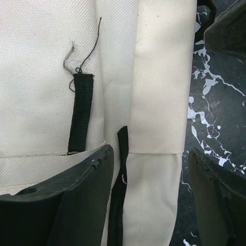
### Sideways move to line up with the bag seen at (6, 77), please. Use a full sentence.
To line the gripper up with the bag seen at (6, 77), it needs to move 8 cm to the left.

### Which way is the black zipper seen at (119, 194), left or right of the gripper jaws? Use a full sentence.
Measured against the claw, the black zipper seen at (119, 194) lies left.

